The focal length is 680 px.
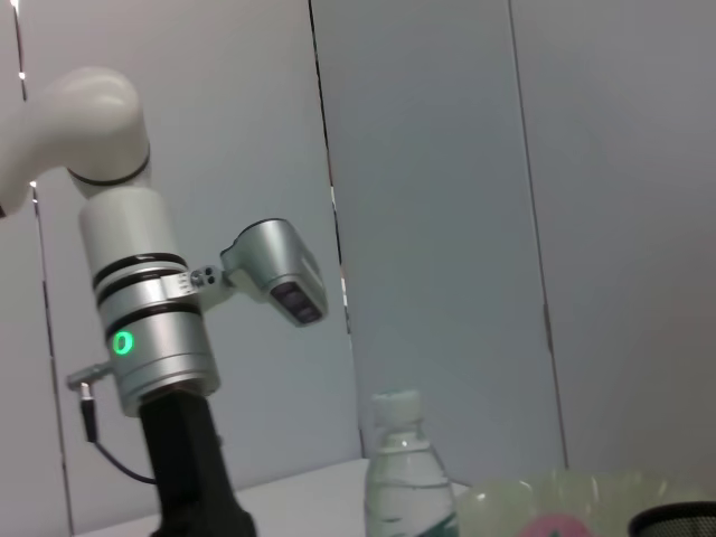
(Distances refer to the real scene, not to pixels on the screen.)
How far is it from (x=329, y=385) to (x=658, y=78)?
0.625 m

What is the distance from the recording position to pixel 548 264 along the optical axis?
0.666 meters

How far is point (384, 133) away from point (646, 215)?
1.301ft

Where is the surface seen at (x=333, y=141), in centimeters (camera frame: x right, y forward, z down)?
(-4.6, 99.1, -18.9)

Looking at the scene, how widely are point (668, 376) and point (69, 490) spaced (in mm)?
684

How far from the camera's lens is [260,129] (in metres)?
0.961

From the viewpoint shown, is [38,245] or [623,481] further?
[38,245]

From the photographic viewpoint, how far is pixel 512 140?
2.255 feet

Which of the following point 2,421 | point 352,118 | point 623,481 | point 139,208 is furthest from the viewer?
point 352,118

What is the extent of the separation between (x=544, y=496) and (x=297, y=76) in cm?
66.8

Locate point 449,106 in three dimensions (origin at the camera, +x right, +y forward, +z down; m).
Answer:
(0.095, 0.766, -0.185)

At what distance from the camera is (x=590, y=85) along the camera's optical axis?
603mm

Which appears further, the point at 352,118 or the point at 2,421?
the point at 352,118

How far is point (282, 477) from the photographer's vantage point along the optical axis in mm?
959

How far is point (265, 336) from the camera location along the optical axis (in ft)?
3.129

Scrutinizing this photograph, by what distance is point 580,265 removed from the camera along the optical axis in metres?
0.634

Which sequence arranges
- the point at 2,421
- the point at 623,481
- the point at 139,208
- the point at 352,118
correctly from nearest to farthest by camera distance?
1. the point at 139,208
2. the point at 623,481
3. the point at 2,421
4. the point at 352,118

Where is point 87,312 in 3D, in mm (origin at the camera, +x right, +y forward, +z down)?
(-343, 843, 52)

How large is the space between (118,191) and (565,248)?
1.332ft

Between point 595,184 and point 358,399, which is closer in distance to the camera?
point 595,184

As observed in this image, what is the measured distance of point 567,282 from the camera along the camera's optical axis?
0.648 meters

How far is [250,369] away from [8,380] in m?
0.293

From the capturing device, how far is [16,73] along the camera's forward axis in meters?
0.814
